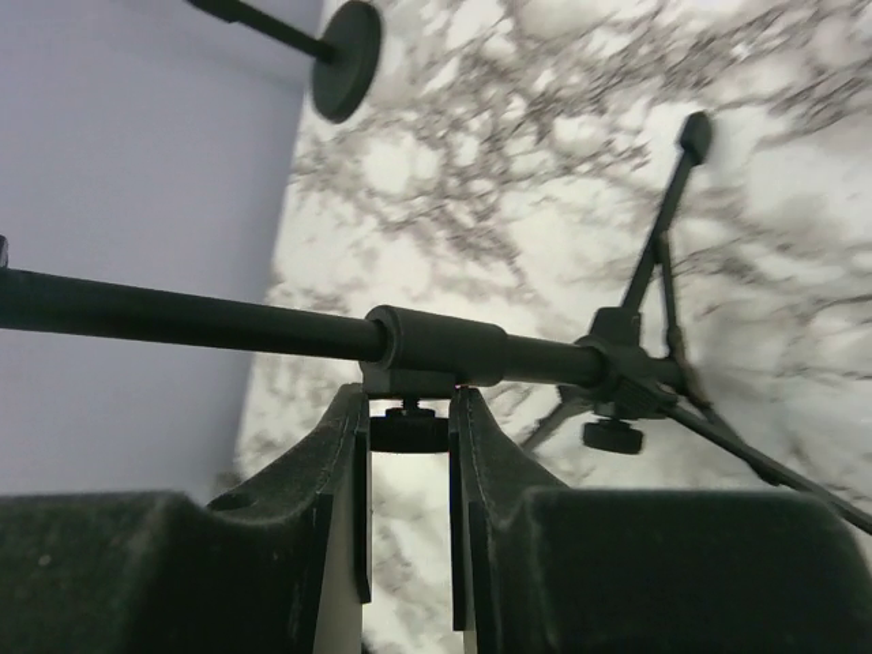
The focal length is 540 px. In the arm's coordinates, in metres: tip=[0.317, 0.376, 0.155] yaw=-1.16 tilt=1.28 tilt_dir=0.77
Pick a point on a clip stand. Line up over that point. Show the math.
Clip stand: pixel (346, 51)
Going straight down, the gripper lands at: (586, 414)
Offset right in the picture ~ -0.238 m
Offset up in the picture ~ 0.340 m
Picture right, in the arm's axes = (cos(yaw), sin(yaw)) = (cos(-1.16), sin(-1.16)) = (0.399, -0.917)
Picture up, in the arm's axes = (-sin(yaw), cos(yaw)) = (0.917, 0.399)
Move = offset right * picture right + offset up * picture up = -0.238 * (0.399, -0.917) + 0.340 * (0.917, 0.399) = (0.217, 0.354) m
Goal = tip + move = (0.317, 0.376) + (0.217, 0.354) = (0.534, 0.730) m
Distance to move = sqrt(0.217**2 + 0.354**2) = 0.415 m
Lined up before the move (within 0.02 m)? 0.415 >= 0.02, so no
